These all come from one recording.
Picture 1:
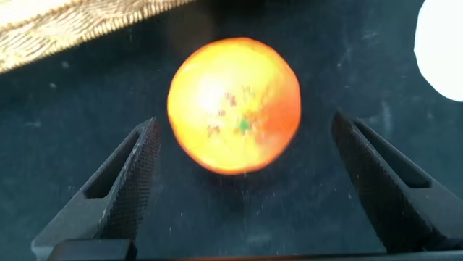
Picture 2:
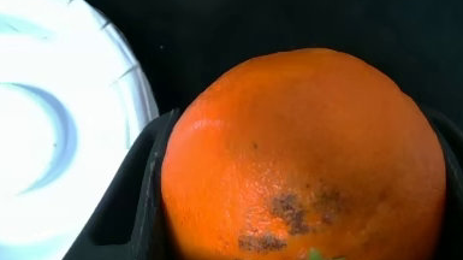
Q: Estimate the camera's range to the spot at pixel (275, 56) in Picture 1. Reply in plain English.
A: Depth: 110 mm.
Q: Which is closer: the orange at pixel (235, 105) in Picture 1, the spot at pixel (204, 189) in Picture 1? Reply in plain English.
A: The orange at pixel (235, 105) in Picture 1, by the look of it.
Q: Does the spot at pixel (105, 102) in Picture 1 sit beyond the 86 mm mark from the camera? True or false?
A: True.
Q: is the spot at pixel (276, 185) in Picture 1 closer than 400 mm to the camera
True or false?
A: True.
